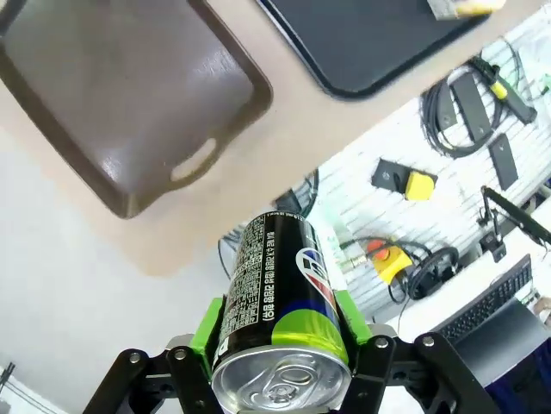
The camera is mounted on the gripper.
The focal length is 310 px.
The distance from the camera to the Pepsi can at pixel [280, 285] comes out to 11.9 centimeters.
Out of the surface at [69, 45] and the surface at [510, 320], closest to the camera is the surface at [69, 45].
The Euclidean distance from the surface at [275, 73] to the surface at [339, 74] measures 8.5 centimeters.
Going straight from the Pepsi can at pixel [280, 285] to the surface at [69, 45] covers 42.3 centimeters.
Between the surface at [339, 74] and the surface at [535, 296], the lens is nearest to the surface at [339, 74].
The distance from the camera to the surface at [321, 40] comes out to 35.3 centimeters.
